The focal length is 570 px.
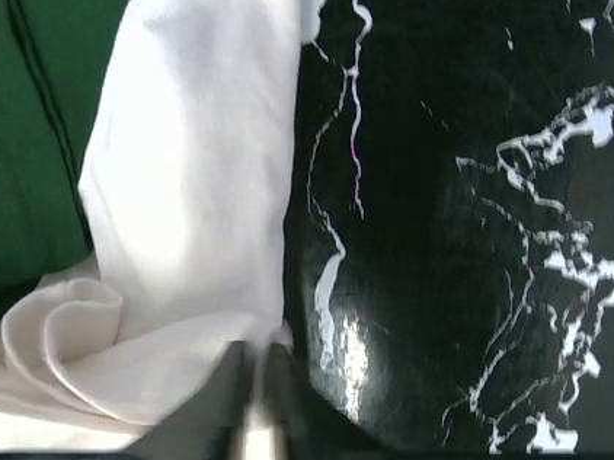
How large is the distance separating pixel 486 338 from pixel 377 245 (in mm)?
54

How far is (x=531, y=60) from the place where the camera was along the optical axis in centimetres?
18.6

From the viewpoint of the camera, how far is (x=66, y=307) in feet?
0.573

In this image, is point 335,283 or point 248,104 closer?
point 248,104

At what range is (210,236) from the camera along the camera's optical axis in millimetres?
177

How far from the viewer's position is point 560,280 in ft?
0.671

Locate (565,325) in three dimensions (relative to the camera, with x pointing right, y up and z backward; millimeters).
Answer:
(92, -35, -209)

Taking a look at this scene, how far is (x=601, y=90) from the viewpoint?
0.614 ft

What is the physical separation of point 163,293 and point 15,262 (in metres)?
0.064

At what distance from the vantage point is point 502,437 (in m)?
0.223

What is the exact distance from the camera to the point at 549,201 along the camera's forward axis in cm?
19.7

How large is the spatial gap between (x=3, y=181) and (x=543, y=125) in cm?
18.3

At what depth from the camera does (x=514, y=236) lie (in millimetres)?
201

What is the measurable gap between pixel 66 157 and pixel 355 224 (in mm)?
103

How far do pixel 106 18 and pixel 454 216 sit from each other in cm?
13.1

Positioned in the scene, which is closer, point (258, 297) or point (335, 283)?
point (258, 297)

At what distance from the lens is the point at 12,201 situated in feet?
0.641

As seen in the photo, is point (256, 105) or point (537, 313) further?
point (537, 313)

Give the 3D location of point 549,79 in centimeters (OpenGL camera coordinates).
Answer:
(7.5, 4.6, -18.7)

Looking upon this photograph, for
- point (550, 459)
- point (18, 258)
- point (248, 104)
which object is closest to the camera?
point (550, 459)

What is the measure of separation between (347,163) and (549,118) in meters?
0.065

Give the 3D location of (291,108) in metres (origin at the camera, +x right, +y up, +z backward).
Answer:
(-0.005, 0.037, -0.181)

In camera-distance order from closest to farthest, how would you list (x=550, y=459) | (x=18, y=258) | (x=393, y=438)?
(x=550, y=459) → (x=393, y=438) → (x=18, y=258)
